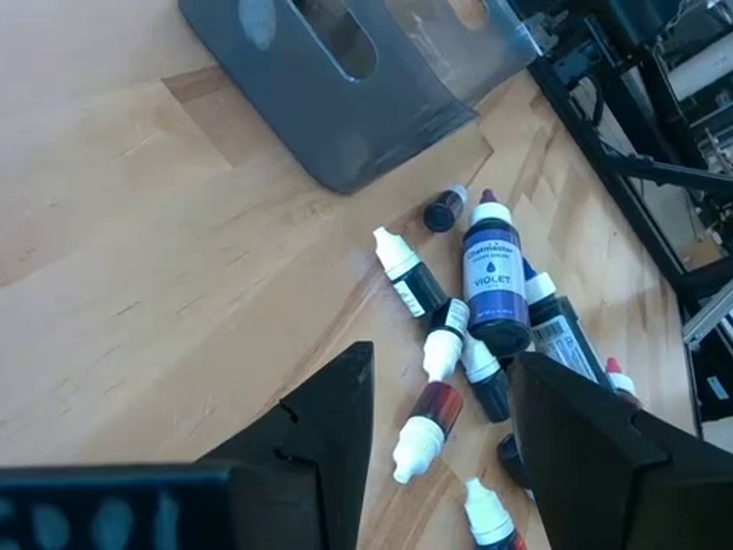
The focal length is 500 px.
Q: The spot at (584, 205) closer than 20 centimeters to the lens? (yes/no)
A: No.
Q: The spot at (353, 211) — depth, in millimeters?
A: 243 millimeters.
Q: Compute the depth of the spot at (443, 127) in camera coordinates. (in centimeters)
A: 19.7 centimeters.
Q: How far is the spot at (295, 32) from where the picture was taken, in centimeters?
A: 19.3 centimeters.
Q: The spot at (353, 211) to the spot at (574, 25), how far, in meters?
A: 0.542 meters.
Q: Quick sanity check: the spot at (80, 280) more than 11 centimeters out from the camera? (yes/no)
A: Yes.
